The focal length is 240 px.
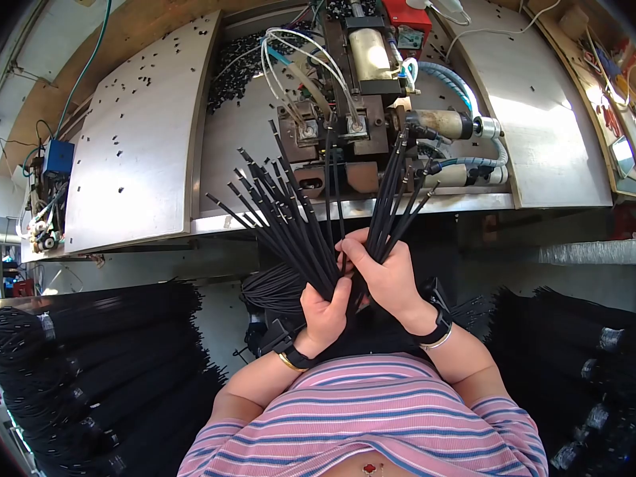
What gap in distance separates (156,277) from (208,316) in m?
0.507

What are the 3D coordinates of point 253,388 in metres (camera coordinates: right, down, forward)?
(-0.104, 0.239, 0.326)

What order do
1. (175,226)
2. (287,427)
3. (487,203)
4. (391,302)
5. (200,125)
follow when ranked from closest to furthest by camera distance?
(287,427)
(391,302)
(487,203)
(175,226)
(200,125)

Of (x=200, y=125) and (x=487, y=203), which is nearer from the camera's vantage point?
(x=487, y=203)

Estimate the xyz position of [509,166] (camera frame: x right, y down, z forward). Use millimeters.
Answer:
(295, -112, 278)

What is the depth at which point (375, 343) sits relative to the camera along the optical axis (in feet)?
1.298

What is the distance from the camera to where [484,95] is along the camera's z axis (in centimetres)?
29.3

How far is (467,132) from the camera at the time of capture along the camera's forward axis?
233mm

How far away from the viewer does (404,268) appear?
266 mm

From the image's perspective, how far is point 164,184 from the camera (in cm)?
34.3

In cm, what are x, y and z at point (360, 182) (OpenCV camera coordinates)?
(4.7, -6.1, 26.1)

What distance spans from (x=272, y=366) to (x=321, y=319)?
13.0 cm

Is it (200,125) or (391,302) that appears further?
(200,125)

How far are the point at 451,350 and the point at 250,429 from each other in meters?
0.282

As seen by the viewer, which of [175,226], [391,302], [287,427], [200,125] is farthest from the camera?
[200,125]

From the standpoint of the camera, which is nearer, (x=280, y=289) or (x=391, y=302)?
(x=391, y=302)

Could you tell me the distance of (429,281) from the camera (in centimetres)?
32.6

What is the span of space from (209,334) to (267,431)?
39.04 inches

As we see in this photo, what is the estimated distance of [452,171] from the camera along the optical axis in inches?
9.89

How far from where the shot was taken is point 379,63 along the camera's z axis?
246 mm

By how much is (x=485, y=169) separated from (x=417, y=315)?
194mm

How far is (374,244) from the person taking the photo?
265 mm

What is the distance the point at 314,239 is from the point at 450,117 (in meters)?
0.215
